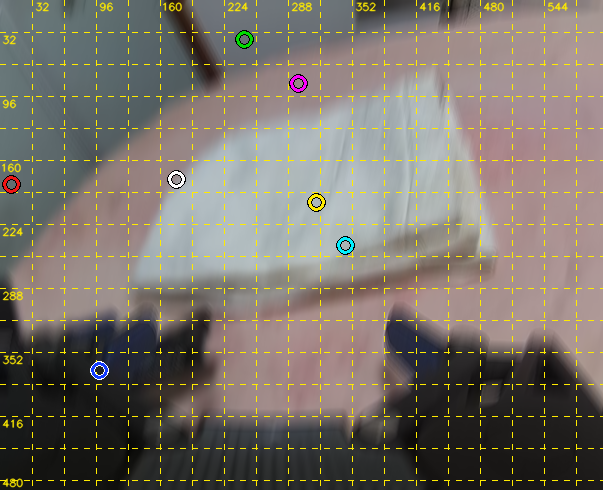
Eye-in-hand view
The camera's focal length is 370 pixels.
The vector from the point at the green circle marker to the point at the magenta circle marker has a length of 116.6 centimetres.
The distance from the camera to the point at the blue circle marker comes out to 7.1 centimetres.
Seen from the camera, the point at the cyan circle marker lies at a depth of 23.1 centimetres.
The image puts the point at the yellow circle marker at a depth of 27.8 centimetres.
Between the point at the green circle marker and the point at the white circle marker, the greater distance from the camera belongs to the point at the green circle marker.
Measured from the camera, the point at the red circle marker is 76.0 centimetres away.
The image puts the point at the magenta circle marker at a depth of 56.4 centimetres.
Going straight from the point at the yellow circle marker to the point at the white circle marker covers 25.8 centimetres.
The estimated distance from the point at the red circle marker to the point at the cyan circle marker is 98.6 centimetres.
